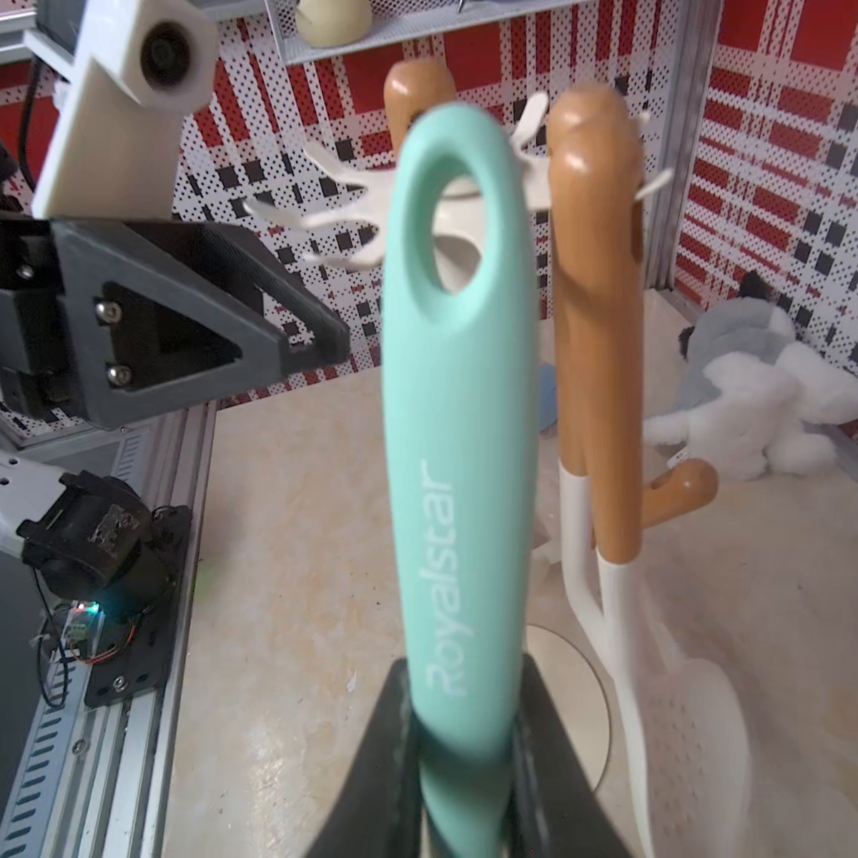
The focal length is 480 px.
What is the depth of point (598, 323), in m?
0.116
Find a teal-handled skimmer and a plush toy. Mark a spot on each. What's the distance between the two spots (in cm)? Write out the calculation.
Teal-handled skimmer: pixel (456, 341), depth ≈ 6.3 cm
Plush toy: pixel (761, 385), depth ≈ 45.6 cm
Gap in the image plane ≈ 28.9 cm
Depth gap = 45.6 - 6.3 = 39.3 cm
Total distance = √(gap in the image plane² + depth gap²) = √(28.9² + 39.3²) = 48.8 cm
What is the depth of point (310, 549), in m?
0.538
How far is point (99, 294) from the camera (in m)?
0.159
